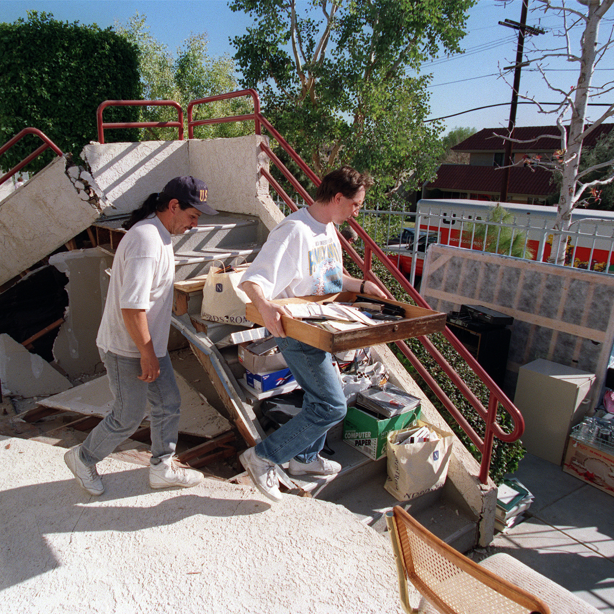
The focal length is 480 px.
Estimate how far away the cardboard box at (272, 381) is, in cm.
359.6
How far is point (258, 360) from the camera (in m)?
3.625
